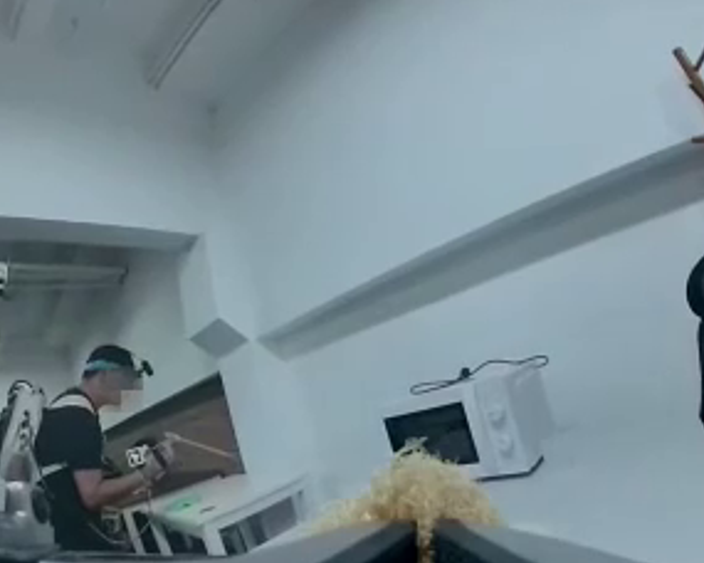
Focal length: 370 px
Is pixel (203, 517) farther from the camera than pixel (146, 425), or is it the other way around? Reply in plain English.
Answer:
Looks like pixel (146, 425).
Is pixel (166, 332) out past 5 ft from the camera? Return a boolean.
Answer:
true
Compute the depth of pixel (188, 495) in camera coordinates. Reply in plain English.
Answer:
I'd estimate 5.7 ft.
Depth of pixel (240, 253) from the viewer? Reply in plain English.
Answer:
About 7.2 ft from the camera.
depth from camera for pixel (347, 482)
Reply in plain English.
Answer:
Close to 5.6 ft.
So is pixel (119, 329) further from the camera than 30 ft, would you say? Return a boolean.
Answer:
false
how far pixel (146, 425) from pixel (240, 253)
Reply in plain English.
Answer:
Roughly 8.1 ft.
